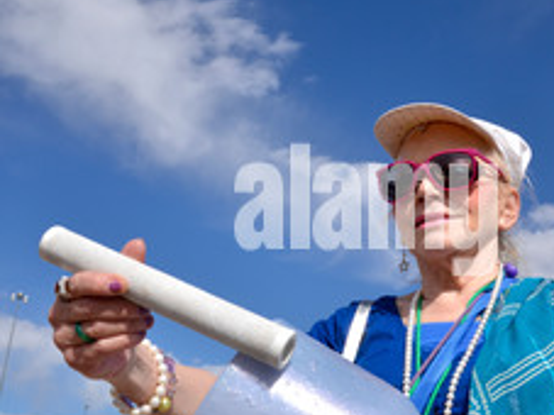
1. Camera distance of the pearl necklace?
1169 mm
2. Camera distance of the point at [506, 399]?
1096 mm
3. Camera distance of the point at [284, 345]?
889 mm
